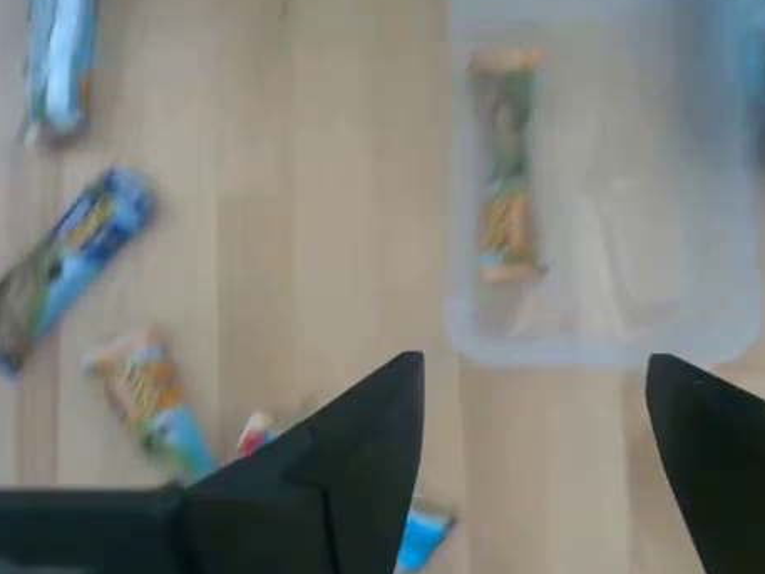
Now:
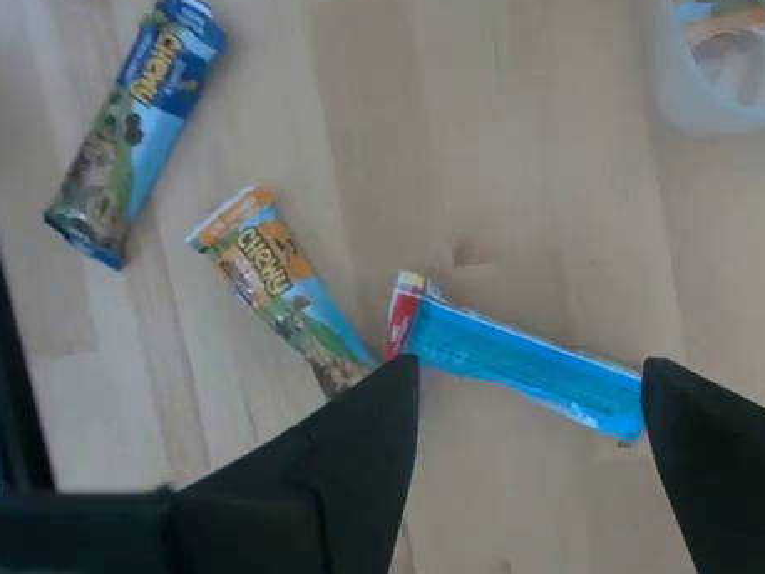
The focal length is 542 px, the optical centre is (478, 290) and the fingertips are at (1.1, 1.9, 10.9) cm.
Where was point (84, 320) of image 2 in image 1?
out of view
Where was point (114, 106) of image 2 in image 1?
[43, 250]
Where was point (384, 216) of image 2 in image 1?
[251, 364]
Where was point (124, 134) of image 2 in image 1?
[47, 273]
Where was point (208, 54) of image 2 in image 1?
[134, 220]
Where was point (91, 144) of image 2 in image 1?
[15, 277]
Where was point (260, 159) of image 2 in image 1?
[159, 305]
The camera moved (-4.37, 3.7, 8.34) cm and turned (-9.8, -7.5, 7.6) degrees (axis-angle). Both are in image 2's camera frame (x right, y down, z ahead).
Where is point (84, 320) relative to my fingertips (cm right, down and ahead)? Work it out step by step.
Same point in image 1: out of view, so can't triangulate
Depth ≈ 27.5 cm
Right of the camera ≈ -20.3 cm
Down from the camera ≈ 1.5 cm
From the fingertips = (right, down, depth) − fingertips = (-20.3, 1.5, 27.5) − (1.1, 1.9, 10.9) = (-21.4, -0.4, 16.6) cm
If I closed now, would that point be between the fingertips? no
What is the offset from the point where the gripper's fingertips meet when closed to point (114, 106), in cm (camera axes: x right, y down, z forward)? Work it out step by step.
Same point in image 1: (43, 250)
Lens distortion: small
Corrected for the turn = (43, 250) rotated by (9.8, 7.5, -7.6) degrees = (136, 213)
Parallax in y = 213 − 106 = 107 px
Pixels from centre = 213 − 290 = -77 px
Depth = (focal length × move down − pixels from centre × move ahead) ÷ parallax = (542 × 3.7 − (-77) × 8.34) ÷ 107 = (2005.4 − (-642.18)) ÷ 107 = 2647.58 ÷ 107 = 24.7 cm
Right of the camera ≈ -16.8 cm
Down from the camera ≈ -8.5 cm
From the fingertips = (right, down, depth) − fingertips = (-16.8, -8.5, 24.7) − (1.1, 1.9, 10.9) = (-17.9, -10.4, 13.8) cm
If I closed now, would that point be between the fingertips? no
